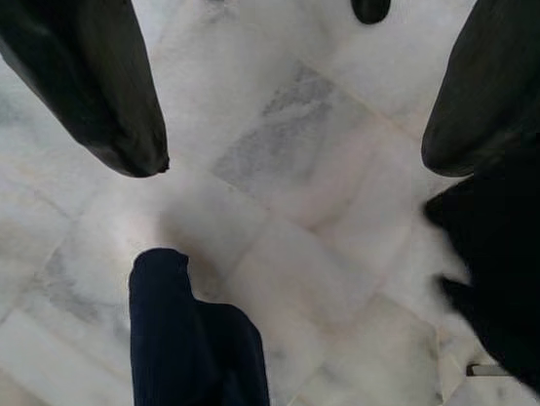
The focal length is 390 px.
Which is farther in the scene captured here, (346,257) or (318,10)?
(346,257)

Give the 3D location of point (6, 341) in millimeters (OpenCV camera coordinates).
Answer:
(-464, 243, 702)

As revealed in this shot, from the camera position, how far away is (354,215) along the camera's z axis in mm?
711

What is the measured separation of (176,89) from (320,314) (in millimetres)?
486

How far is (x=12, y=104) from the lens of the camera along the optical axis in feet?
2.02

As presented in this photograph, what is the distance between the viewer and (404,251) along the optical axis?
0.74m

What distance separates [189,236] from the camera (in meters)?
0.69

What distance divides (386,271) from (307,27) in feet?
1.53

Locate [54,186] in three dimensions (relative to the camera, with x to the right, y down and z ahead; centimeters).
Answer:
(-35.3, -2.7, 65.0)

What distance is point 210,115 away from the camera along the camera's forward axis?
25.44 inches

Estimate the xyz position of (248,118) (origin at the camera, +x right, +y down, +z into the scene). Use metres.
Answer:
(-0.036, -0.141, 0.653)

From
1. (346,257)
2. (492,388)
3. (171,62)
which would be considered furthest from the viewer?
(492,388)

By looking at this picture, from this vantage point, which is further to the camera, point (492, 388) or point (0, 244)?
point (492, 388)

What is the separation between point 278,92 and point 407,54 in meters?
0.23

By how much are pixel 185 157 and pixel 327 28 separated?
317 mm

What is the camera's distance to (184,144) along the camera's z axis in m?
0.65

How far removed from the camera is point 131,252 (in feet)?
2.25

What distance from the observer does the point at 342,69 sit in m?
0.65

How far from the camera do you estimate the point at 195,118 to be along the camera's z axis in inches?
25.40

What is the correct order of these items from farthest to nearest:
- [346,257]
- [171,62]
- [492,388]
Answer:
1. [492,388]
2. [346,257]
3. [171,62]

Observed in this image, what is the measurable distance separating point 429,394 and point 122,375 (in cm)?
64.4

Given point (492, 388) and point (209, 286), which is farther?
point (492, 388)

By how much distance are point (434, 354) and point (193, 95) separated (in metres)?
0.71
